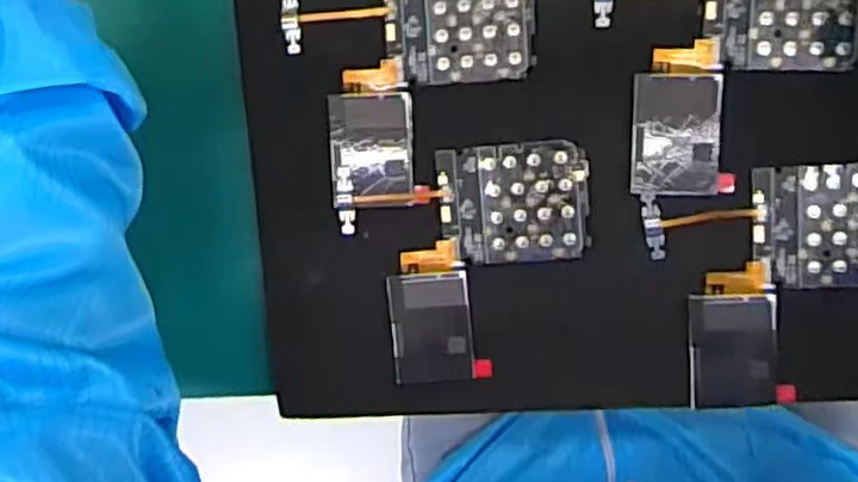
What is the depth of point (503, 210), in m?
0.426
